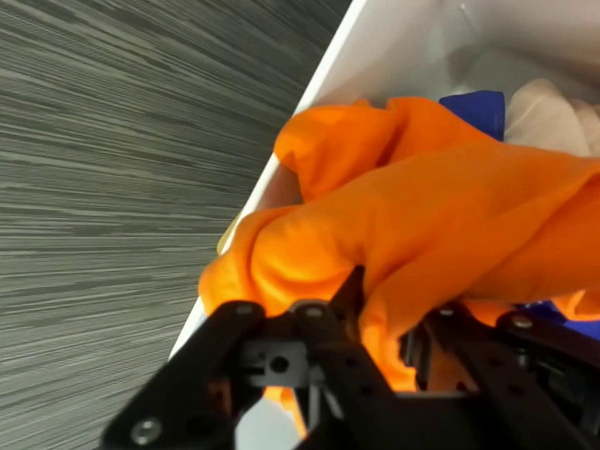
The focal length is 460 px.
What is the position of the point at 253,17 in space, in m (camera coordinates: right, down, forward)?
(-0.045, -0.200, 0.443)

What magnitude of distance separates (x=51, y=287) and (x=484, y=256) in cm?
43.5

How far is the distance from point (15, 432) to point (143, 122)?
0.395m

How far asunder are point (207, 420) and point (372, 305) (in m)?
0.062

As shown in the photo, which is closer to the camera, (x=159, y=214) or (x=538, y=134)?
(x=538, y=134)

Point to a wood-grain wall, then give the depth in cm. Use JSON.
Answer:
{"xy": [47, 188], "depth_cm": 38.5}

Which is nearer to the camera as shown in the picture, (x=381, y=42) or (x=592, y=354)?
(x=592, y=354)

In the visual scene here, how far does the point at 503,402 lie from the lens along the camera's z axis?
0.085 m

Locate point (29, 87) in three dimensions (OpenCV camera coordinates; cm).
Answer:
(-19.6, -9.9, 33.0)

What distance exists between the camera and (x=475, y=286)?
138 millimetres

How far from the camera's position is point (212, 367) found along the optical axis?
10.1cm

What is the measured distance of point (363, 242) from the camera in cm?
15.1

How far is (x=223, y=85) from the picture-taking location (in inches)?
18.21

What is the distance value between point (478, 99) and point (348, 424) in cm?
23.9

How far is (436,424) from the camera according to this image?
0.288 ft

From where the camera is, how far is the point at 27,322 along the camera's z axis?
448mm

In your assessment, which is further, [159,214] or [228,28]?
[159,214]

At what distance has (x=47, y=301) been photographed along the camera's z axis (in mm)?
452
